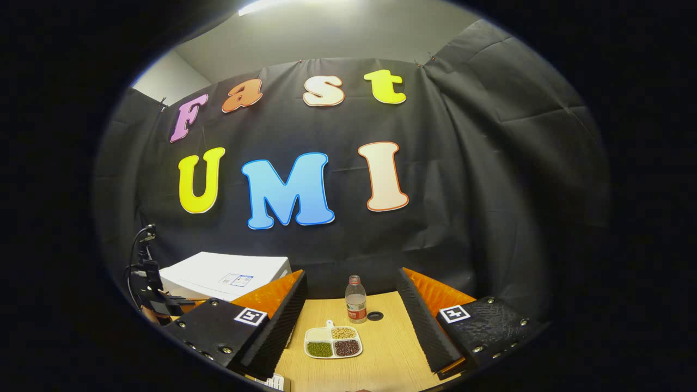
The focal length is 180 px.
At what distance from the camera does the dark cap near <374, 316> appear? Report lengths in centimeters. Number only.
45.7
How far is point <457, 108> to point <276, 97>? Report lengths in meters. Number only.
0.812
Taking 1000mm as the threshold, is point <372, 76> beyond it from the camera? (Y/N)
N
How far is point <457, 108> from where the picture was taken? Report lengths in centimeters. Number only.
57.2
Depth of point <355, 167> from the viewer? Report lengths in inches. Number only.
25.5
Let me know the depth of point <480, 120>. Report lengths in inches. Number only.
18.8
